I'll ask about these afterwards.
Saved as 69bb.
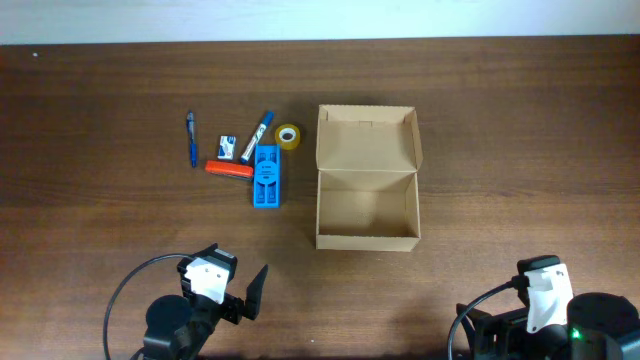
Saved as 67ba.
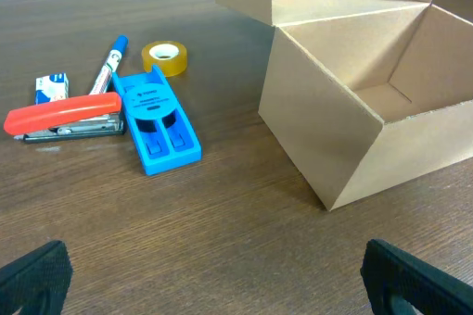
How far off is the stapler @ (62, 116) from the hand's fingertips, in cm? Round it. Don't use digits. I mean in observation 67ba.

twenty-three centimetres

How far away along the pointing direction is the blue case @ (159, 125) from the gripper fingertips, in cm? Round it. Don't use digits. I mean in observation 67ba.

nineteen centimetres

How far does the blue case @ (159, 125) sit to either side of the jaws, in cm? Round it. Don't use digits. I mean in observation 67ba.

six centimetres to the left

